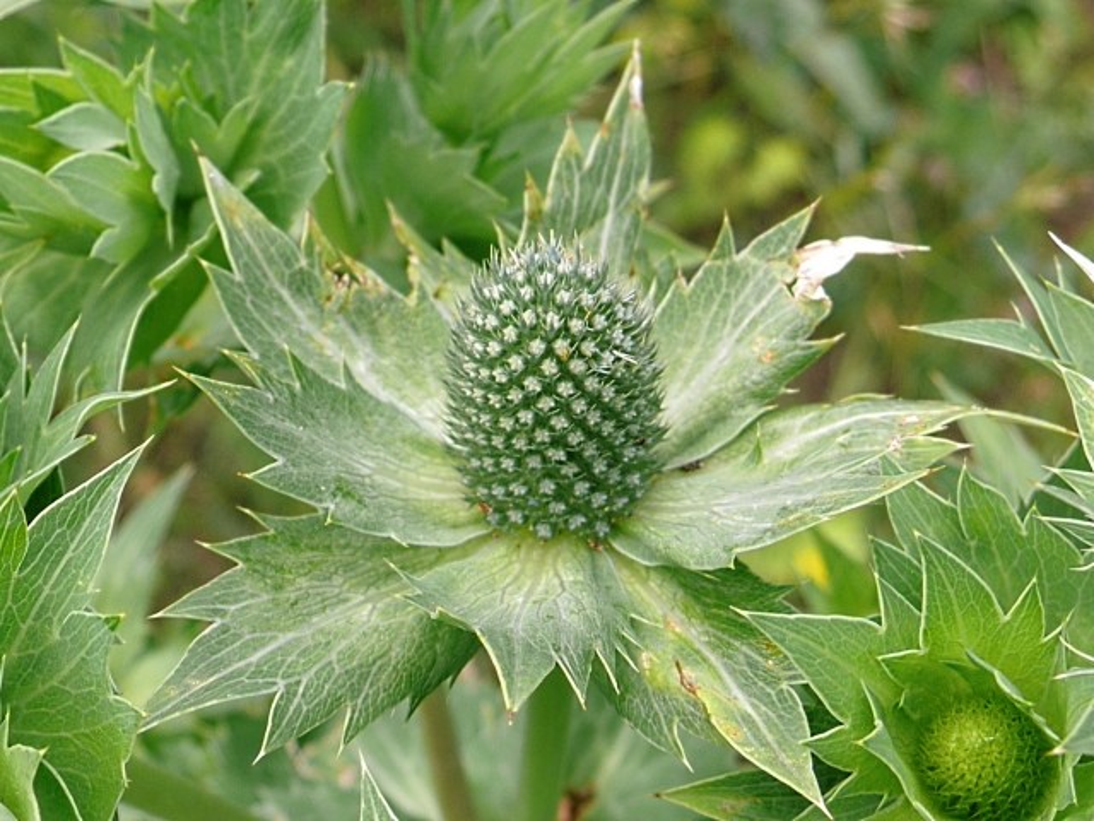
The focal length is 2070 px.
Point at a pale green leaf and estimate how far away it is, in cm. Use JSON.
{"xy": [785, 478], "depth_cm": 24.3}
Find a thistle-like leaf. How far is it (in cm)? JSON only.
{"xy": [311, 630], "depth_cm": 23.7}
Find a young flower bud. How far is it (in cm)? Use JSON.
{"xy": [554, 394], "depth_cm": 25.2}
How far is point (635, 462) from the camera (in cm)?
25.7
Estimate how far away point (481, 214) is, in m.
0.286
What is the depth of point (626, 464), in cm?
25.6
